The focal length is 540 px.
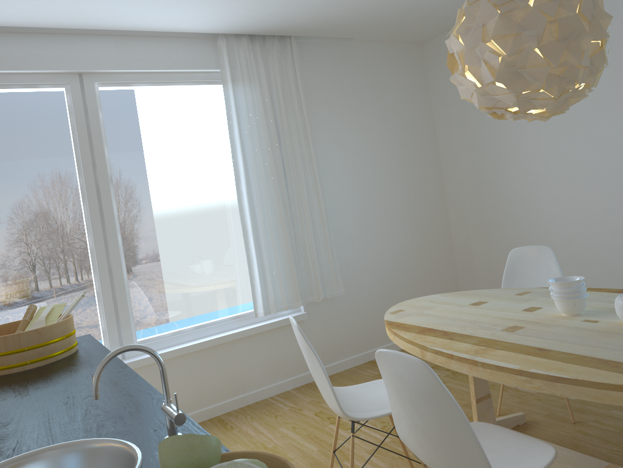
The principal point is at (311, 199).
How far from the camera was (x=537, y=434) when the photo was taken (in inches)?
112

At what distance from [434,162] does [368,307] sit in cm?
152

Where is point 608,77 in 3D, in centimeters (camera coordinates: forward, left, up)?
(368, -203, 83)

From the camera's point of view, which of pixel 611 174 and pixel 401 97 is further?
pixel 401 97

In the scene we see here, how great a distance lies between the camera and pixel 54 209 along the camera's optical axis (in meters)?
3.45

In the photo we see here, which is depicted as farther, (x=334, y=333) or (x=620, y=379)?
(x=334, y=333)

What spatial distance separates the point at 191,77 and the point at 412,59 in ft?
7.03

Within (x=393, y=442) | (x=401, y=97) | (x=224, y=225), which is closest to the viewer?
(x=393, y=442)

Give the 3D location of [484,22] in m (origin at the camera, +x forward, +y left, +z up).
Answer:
(2.07, -0.67, 0.68)

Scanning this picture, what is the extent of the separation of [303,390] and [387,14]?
2.90 meters

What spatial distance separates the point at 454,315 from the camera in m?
2.67

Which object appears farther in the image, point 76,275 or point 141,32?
point 141,32

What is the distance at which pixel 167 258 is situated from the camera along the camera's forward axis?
3.80m

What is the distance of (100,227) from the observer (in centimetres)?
355

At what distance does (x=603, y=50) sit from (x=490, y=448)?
4.97ft

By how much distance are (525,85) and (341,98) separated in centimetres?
261

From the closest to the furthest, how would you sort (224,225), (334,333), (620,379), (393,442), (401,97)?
(620,379), (393,442), (224,225), (334,333), (401,97)

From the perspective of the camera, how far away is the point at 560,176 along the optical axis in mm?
4079

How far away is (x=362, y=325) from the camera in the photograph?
4498mm

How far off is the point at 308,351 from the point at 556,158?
277cm

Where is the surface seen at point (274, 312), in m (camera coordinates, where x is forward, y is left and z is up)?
(3.95, 0.27, -0.82)

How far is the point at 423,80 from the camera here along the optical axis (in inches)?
200

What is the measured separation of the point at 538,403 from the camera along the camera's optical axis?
3216 millimetres
